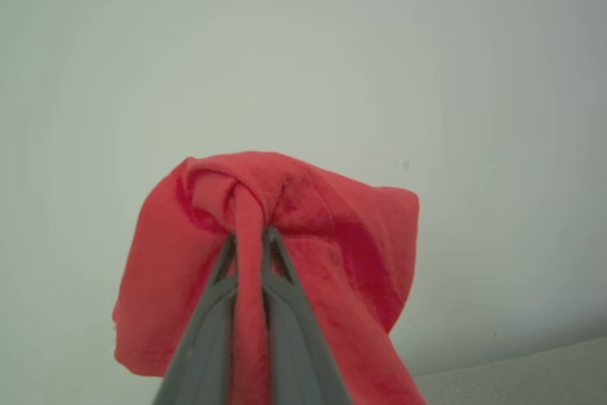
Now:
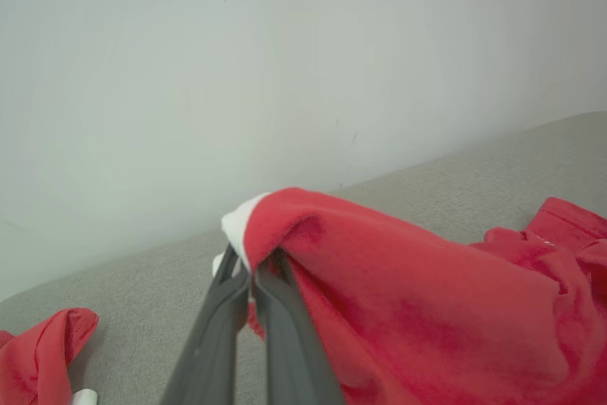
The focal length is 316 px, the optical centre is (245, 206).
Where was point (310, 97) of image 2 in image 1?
[492, 259]
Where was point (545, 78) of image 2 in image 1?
out of view
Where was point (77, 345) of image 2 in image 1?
out of view
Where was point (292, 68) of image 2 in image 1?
[477, 230]
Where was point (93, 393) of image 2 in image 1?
out of view
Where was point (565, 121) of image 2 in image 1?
out of view
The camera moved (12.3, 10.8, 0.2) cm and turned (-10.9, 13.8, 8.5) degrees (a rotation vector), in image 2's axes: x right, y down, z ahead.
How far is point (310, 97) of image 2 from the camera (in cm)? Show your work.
Same point in image 1: (492, 259)
Lens distortion: too large to triangulate
Estimated depth ≈ 47.2 cm
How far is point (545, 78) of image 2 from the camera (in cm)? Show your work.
Same point in image 1: out of view, so can't triangulate
Estimated depth ≈ 55.5 cm
